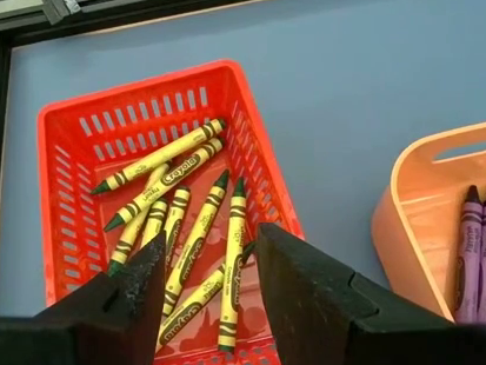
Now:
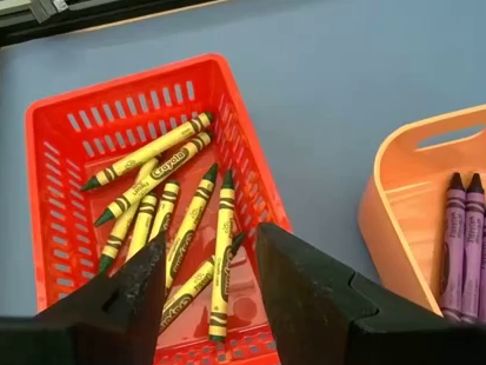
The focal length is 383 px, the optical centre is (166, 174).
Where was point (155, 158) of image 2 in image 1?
[166, 163]
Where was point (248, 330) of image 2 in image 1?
[257, 340]
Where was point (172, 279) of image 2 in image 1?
[181, 287]
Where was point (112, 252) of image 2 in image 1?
[121, 258]
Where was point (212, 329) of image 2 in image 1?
[221, 338]
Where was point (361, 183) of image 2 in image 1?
[377, 194]
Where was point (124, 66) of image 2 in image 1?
[136, 69]
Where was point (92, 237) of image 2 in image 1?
[101, 242]
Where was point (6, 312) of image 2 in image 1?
[11, 313]
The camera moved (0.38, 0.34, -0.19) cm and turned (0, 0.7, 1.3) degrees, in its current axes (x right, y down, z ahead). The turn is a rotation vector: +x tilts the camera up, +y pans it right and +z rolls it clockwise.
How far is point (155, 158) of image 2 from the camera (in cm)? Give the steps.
In image 1: (166, 163)
Lens distortion: small
Without the rotation = (166, 163) rotated by (0, -0.7, -1.3) degrees = (161, 163)
Shift in x = 161 - 155 = 6 px, too small to triangulate
Depth by eye ~ 24.1 cm
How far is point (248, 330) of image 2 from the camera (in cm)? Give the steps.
In image 1: (257, 340)
Lens distortion: small
Without the rotation = (257, 340) rotated by (0, -0.7, -1.3) degrees = (256, 337)
Shift in x = 256 - 248 = 8 px, too small to triangulate
Depth by eye ~ 20.0 cm
